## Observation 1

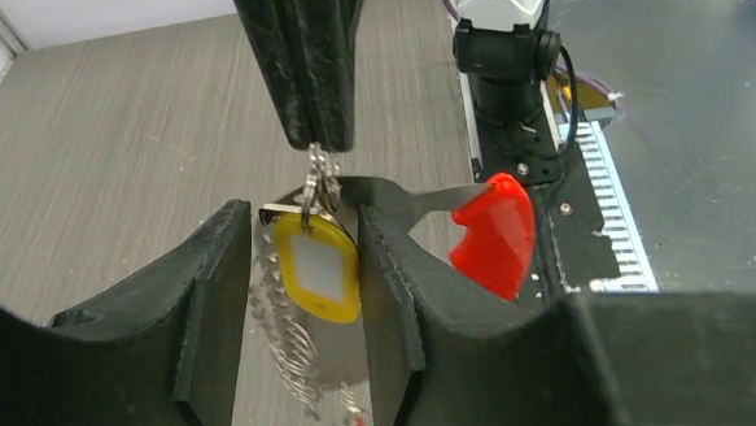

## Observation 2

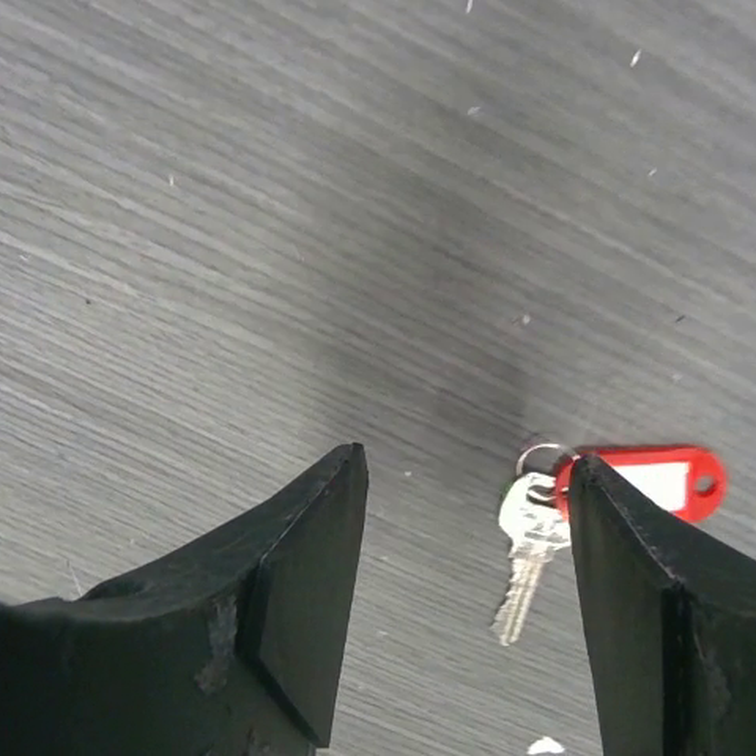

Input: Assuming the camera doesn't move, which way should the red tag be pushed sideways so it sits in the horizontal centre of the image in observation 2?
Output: Left.
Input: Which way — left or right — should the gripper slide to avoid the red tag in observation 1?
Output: Left.
